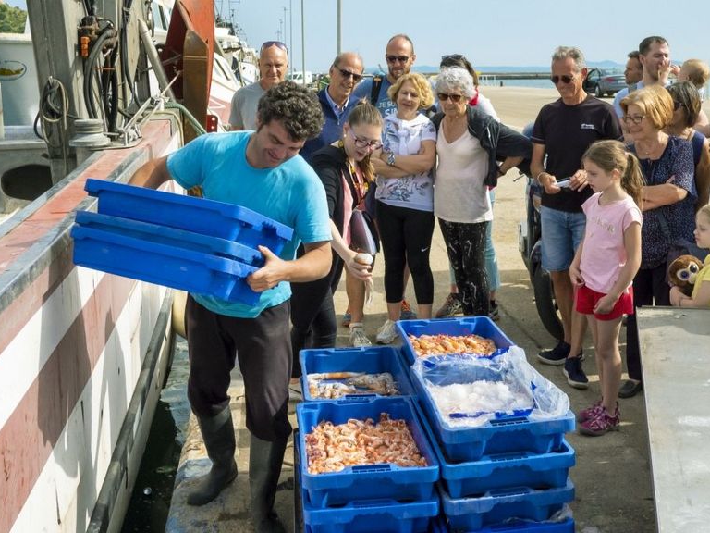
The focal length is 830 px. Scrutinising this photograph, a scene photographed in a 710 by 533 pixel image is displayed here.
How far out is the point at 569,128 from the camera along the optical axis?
528 cm

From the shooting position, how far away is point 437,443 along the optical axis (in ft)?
10.9

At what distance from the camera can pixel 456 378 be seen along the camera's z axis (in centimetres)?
378

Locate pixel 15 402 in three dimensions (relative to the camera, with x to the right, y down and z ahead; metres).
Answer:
(-0.96, 0.38, 2.41)

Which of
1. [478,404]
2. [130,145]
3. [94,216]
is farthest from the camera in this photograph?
[130,145]

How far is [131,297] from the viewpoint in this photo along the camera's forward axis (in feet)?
14.5

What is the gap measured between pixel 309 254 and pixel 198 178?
59 centimetres

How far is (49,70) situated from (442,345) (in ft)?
10.6

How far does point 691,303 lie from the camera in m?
4.22

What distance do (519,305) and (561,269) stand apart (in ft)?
5.16

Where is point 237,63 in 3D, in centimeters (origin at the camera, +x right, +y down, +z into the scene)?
(-304, -526, 2179)

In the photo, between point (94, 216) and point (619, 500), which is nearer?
point (94, 216)

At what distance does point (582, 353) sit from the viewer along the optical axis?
5.58m

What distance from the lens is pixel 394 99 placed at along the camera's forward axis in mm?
5853

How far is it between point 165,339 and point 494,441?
3.24 m

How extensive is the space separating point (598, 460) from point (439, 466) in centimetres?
146

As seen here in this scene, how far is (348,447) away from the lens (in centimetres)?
339

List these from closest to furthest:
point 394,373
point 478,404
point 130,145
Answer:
point 478,404 → point 394,373 → point 130,145

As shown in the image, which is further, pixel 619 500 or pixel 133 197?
pixel 619 500

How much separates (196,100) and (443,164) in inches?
183

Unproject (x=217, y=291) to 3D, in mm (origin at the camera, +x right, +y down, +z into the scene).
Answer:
(-467, 84, 2871)

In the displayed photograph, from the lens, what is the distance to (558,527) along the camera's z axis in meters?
3.15

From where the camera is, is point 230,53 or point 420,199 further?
point 230,53
